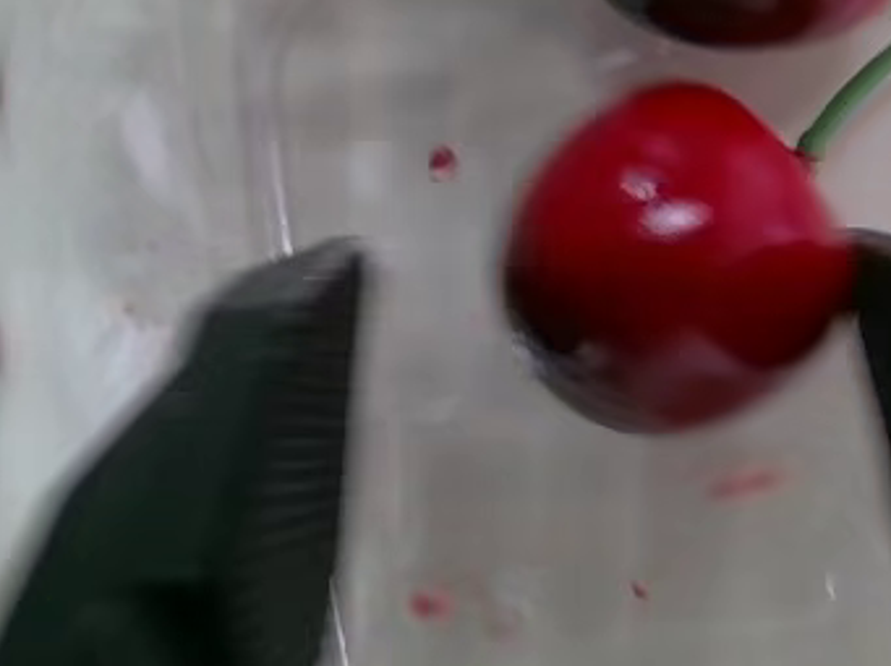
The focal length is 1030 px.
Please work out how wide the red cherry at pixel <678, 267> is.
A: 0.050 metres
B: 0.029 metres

B

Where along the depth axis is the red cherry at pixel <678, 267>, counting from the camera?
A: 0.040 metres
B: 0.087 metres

B

